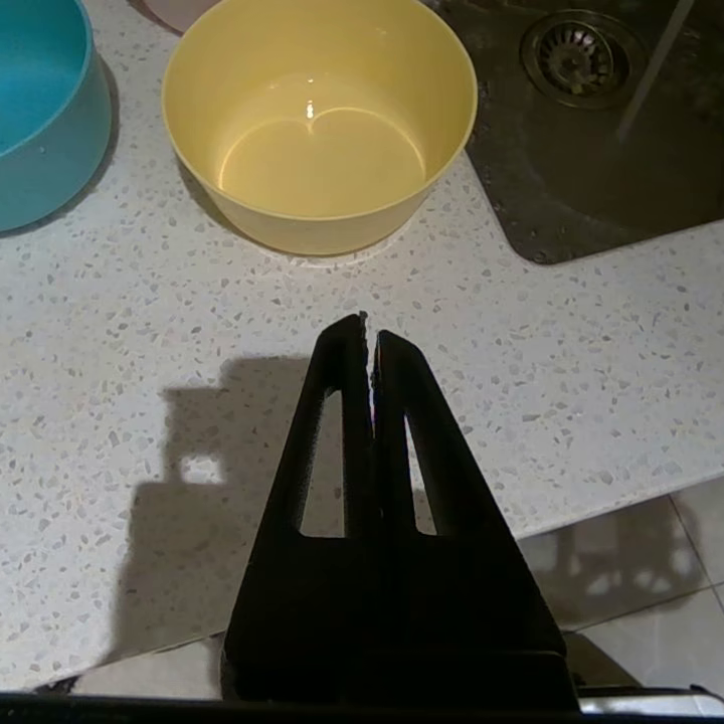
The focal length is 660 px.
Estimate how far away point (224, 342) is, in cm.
27.7
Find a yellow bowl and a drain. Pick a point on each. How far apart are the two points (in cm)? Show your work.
Yellow bowl: at (322, 86), depth ≈ 31.1 cm
Drain: at (581, 51), depth ≈ 32.2 cm
Difference in the image plane ≈ 13.2 cm
Depth difference = 32.2 − 31.1 = 1.1 cm
Straight-line distance = √(difference in the image plane² + depth difference²) = √(13.2² + 1.1²) = 13.2 cm
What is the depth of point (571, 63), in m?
0.320
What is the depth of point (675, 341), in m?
0.270
